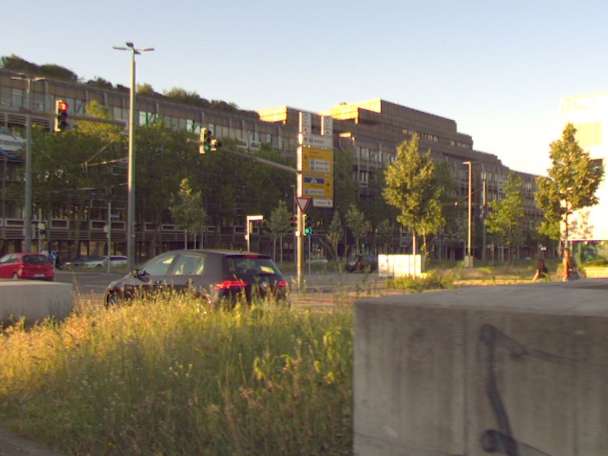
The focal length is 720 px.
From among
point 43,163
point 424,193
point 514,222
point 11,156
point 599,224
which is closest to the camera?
point 424,193

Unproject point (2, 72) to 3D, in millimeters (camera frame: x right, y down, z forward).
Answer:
(-32637, -16463, 80419)

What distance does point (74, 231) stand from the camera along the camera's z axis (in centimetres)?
7964

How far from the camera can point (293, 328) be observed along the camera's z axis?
23.7ft

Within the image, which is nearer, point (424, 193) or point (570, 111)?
point (424, 193)

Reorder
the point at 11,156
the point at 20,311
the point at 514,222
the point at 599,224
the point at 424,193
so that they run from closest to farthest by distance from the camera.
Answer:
the point at 20,311
the point at 424,193
the point at 599,224
the point at 514,222
the point at 11,156

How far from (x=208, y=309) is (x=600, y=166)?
21700 mm

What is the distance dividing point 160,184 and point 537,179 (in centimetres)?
5785

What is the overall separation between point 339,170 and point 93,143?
152ft

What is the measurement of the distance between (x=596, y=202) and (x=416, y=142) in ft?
28.5

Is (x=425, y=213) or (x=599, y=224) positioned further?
(x=599, y=224)

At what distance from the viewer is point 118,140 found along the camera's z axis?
76.5 meters

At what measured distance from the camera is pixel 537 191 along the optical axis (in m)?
26.5

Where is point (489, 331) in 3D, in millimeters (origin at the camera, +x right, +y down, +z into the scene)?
(1476, 800, 5649)

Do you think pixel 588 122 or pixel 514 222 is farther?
pixel 514 222

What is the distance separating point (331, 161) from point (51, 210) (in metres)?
52.4

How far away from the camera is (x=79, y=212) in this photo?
79.6 m

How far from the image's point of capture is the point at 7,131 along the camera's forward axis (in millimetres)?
79956

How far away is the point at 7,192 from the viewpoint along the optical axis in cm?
7330

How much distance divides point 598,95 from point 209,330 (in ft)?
172

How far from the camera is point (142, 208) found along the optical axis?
8041 cm

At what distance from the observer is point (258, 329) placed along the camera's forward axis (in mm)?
7903

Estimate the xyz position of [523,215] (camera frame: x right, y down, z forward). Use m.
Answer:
(18.08, -0.98, 58.27)
